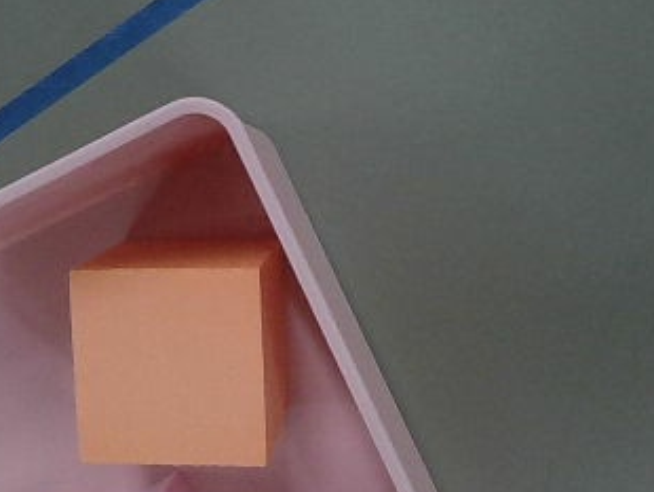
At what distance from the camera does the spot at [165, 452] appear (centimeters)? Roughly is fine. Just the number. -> 31
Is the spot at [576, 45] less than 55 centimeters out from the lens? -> yes
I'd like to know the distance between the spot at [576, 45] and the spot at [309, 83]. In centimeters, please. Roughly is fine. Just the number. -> 9
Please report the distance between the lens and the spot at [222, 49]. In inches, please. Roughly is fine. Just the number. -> 14
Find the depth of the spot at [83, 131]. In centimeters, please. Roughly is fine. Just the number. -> 36
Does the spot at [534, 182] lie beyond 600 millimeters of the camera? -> no
